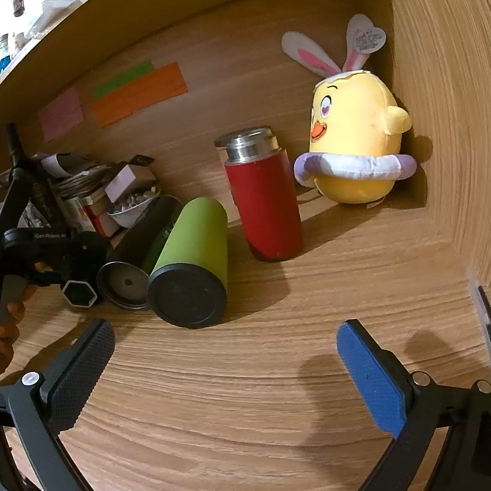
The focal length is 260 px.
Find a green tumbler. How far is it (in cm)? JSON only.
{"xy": [187, 281], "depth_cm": 19.5}
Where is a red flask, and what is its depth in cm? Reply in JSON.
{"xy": [256, 165], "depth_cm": 21.9}
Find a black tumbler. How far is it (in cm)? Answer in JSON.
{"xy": [123, 275], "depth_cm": 25.1}
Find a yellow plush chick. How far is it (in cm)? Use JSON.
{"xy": [358, 117], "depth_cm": 23.7}
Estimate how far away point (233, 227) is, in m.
0.371
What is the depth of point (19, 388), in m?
0.056
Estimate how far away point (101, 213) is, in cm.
46.0
